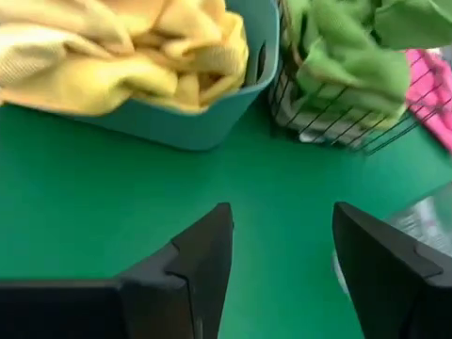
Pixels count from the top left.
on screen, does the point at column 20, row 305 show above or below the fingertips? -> Below.
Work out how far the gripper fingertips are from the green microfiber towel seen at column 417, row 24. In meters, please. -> 0.260 meters.
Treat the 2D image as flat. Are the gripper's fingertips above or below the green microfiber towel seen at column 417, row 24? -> Below.
